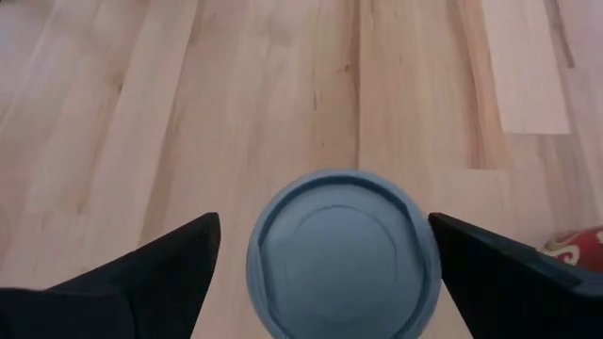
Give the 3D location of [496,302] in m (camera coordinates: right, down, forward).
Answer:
(0.049, 0.033, 0.075)

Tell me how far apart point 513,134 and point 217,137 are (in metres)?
0.201

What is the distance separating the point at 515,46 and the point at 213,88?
22.7cm

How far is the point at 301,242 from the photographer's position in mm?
102

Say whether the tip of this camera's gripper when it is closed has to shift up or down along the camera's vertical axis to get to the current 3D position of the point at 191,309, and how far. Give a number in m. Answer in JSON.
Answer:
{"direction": "down", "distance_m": 0.019}

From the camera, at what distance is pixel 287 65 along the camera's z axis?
23.5cm

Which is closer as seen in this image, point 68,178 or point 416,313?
point 416,313

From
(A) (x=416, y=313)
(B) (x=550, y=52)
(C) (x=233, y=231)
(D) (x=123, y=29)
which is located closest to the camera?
(A) (x=416, y=313)

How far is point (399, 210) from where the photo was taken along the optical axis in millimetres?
103

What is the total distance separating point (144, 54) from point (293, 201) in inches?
8.75

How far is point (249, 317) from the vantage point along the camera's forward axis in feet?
0.580

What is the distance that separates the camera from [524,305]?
2.65 inches

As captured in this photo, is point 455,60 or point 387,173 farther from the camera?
point 455,60

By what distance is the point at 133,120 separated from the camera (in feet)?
0.757

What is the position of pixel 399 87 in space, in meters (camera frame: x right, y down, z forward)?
(0.072, -0.061, 0.219)

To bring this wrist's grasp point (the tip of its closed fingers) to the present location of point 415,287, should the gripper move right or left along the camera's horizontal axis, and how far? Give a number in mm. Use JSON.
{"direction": "right", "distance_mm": 26}

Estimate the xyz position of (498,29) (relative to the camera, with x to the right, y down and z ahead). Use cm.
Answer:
(15.0, -10.8, 22.8)

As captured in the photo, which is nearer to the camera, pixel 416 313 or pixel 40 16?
pixel 416 313

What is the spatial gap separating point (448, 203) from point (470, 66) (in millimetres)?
106

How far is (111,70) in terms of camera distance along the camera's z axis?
0.250 meters

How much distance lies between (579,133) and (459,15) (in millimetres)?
119

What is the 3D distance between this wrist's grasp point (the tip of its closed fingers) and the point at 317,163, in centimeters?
9.9

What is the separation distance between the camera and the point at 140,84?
0.794 ft

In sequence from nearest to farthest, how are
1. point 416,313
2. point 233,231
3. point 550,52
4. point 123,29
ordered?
1. point 416,313
2. point 233,231
3. point 550,52
4. point 123,29

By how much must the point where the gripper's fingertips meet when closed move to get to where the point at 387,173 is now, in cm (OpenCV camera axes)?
(4.6, -1.8, 8.8)

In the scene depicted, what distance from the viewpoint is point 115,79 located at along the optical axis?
246 millimetres

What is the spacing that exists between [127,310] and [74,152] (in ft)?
0.725
